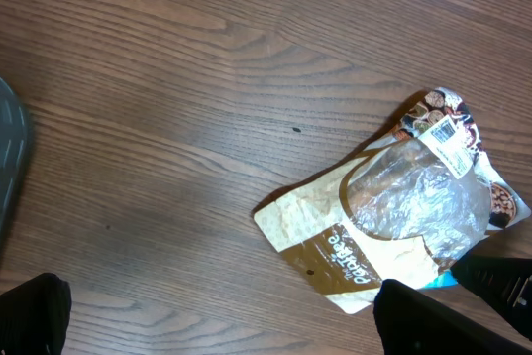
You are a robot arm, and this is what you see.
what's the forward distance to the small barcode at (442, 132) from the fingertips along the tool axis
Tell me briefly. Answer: Something like 20.6 cm.
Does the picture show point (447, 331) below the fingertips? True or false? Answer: True.
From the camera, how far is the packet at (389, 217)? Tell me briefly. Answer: Roughly 28.0 cm from the viewpoint.
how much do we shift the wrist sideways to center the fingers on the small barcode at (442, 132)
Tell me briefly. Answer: 20.0 cm to the right or so.
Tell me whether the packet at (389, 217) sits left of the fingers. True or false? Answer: False
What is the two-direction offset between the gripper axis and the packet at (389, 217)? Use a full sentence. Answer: The gripper should go 14.8 cm to the right and 8.1 cm down.
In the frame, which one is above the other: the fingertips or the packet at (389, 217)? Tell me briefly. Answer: In the frame, the packet at (389, 217) is above the fingertips.
